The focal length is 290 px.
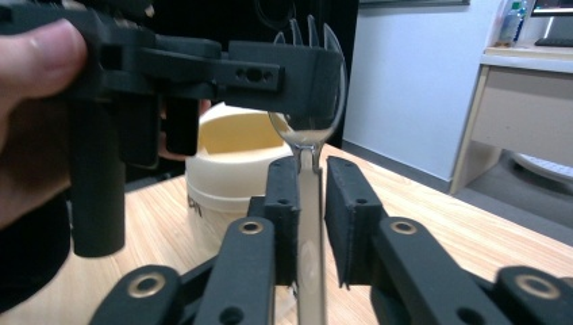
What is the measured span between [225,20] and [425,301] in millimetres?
1443

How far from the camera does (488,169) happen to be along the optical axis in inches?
69.46

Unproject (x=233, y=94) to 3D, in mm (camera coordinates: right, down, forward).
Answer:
(-20, -26, 114)

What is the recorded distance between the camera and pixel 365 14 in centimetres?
166.5

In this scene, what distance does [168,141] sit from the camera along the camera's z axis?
0.17 meters

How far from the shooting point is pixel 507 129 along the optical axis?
127.9 cm

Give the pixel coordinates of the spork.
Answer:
[311,127]

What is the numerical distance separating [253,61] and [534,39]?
179.6cm

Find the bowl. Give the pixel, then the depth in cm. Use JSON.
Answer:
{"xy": [230, 163], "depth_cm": 26.1}

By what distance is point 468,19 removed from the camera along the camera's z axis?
126.3 cm

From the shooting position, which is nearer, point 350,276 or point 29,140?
point 350,276

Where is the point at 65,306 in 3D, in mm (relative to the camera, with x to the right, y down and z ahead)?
(-246, 161, 326)

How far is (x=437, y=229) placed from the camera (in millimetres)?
426

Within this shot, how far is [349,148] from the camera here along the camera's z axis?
2.07 metres

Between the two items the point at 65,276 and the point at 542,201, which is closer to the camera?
the point at 65,276

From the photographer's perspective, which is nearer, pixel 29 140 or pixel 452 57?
pixel 29 140

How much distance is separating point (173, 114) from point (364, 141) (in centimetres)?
187.6

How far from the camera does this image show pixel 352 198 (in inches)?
3.03

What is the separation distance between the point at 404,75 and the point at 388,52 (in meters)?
0.16
